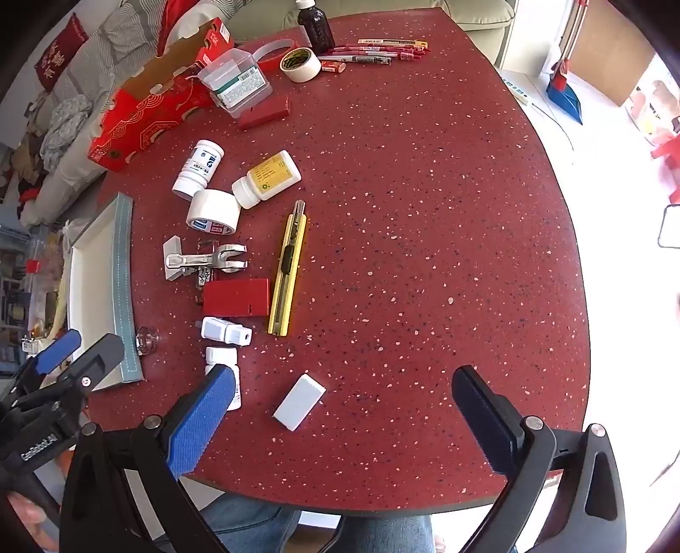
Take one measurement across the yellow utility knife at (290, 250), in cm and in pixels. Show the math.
Real size: about 12.7 cm
Opposite edges: (276, 335), (299, 200)
Apparent size = sqrt((299 - 276)^2 + (335 - 200)^2) = 137 px
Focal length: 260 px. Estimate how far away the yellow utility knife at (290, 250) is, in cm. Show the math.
Depth = focal length * real size / apparent size = 260 * 12.7 / 137 = 24.1 cm
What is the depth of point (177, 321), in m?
0.26
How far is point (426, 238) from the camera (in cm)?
21.4
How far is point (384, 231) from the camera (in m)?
0.22
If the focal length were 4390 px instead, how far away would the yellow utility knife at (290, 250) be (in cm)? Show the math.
Depth = focal length * real size / apparent size = 4390 * 12.7 / 137 = 407.0 cm
